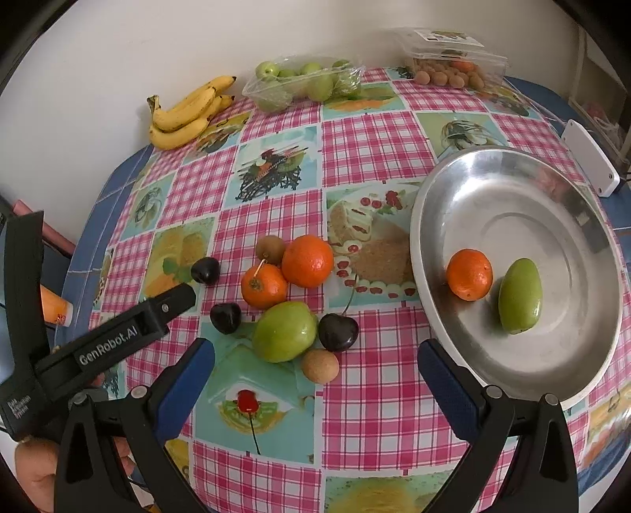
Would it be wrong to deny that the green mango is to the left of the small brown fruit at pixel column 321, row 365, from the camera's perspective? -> No
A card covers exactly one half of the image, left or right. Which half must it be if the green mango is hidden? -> Right
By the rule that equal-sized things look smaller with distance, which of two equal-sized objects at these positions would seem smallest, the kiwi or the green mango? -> The kiwi
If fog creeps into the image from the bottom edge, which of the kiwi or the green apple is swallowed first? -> The green apple
